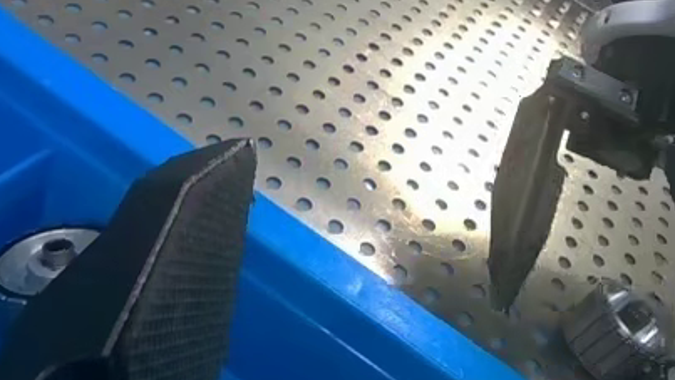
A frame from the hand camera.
From where the picture was taken, the metal roller at (612,330) is about 237 millimeters away.
The physical width of the metal roller at (612,330) comes out to 34 millimeters.
